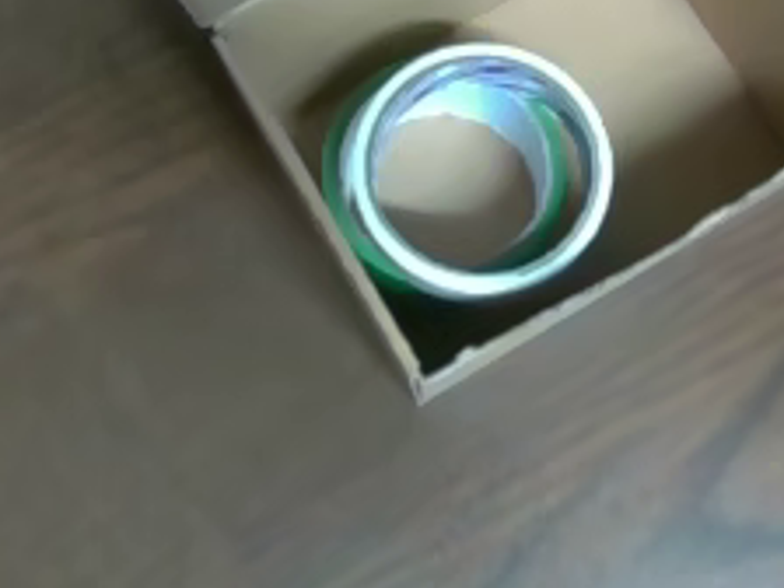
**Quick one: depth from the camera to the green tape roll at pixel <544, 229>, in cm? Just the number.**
41.2

